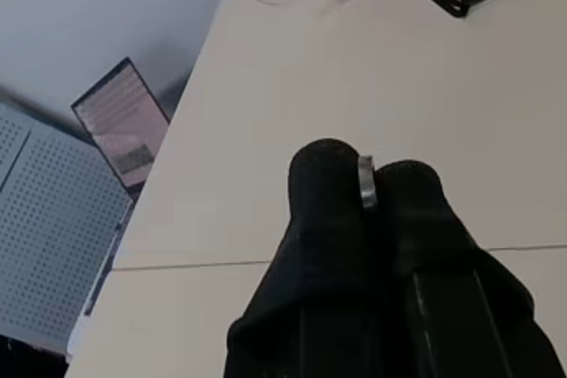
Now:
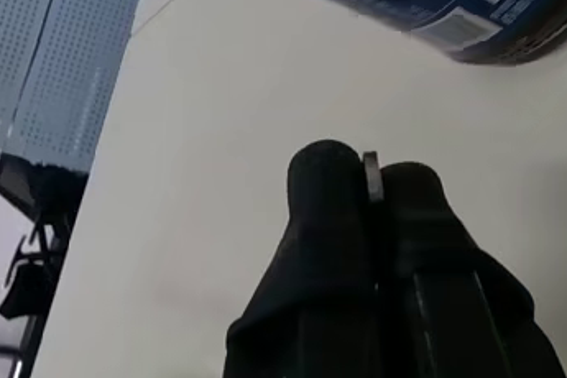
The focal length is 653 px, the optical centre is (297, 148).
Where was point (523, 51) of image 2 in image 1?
out of view
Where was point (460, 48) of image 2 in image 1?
out of view
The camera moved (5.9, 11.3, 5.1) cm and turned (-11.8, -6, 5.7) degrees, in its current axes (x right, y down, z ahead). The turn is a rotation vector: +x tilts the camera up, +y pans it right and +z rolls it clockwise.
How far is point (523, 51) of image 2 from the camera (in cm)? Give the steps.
In image 1: out of view, so can't triangulate
Depth by eye ≈ 14.0 cm
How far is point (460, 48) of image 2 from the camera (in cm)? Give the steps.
In image 1: out of view, so can't triangulate
Depth by eye ≈ 14.2 cm
